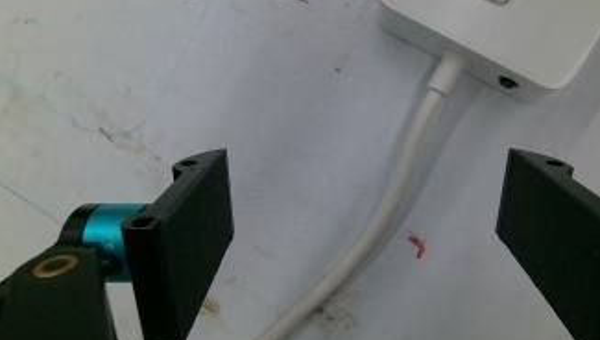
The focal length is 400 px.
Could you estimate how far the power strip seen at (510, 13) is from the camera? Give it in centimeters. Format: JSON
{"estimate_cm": 15.2}
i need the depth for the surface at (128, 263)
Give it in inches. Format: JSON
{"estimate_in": 3.0}
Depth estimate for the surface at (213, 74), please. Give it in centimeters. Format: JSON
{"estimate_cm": 21.1}
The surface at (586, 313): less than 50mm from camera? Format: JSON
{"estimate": false}
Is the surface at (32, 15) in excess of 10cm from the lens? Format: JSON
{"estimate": true}
